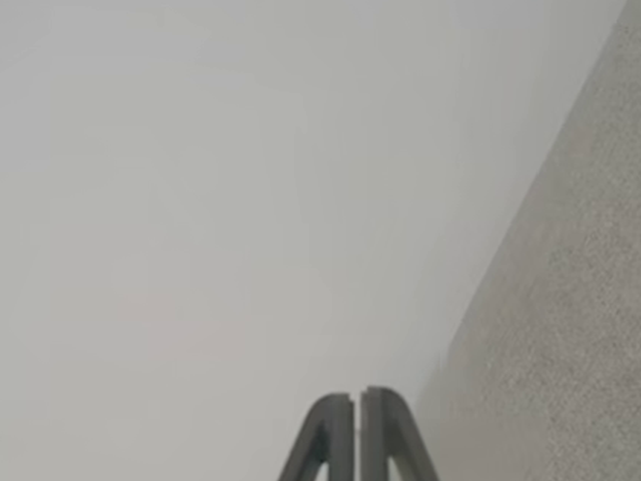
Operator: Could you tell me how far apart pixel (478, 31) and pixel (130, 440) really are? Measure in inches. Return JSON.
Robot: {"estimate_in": 18.6}
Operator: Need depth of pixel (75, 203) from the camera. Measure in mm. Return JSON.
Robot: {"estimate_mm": 594}
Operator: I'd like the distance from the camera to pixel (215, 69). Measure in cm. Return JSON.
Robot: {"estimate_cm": 55.8}
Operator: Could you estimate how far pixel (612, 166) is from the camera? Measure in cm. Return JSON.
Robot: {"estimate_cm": 31.7}
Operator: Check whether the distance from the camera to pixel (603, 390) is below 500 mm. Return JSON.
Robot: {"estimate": true}
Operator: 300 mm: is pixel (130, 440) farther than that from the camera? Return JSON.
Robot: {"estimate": true}
